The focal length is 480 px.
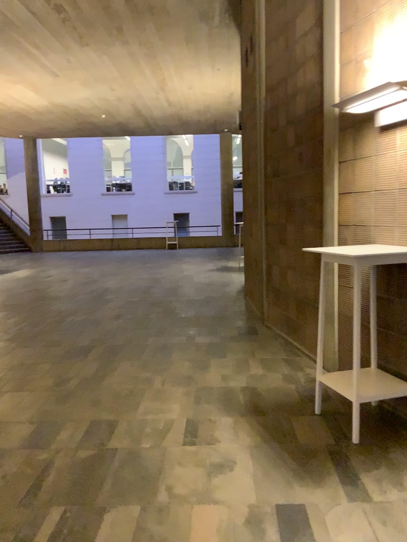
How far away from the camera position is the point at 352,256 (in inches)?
117

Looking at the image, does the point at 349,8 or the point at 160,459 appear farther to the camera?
the point at 349,8

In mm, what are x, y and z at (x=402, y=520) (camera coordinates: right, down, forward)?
(918, 1155, 2229)

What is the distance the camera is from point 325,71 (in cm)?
396

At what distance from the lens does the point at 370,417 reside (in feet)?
10.9

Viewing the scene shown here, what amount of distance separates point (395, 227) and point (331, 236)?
79cm

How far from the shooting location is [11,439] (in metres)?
3.12

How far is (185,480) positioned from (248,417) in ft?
2.87

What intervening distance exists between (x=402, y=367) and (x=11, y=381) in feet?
10.4

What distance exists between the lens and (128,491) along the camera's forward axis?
252cm

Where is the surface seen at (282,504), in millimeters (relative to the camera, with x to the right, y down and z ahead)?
(387, 1148, 2369)

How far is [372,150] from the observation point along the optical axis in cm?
345

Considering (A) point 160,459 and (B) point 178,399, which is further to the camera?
(B) point 178,399

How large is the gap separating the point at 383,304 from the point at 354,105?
1.39 m

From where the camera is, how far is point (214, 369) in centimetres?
441

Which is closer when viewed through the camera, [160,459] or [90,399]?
[160,459]

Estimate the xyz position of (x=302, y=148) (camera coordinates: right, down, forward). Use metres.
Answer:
(0.96, -1.18, 4.61)

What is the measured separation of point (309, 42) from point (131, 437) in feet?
12.1

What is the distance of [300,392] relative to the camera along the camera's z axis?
3.81 m

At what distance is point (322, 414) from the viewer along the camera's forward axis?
3.35 m

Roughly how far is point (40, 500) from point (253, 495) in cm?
108
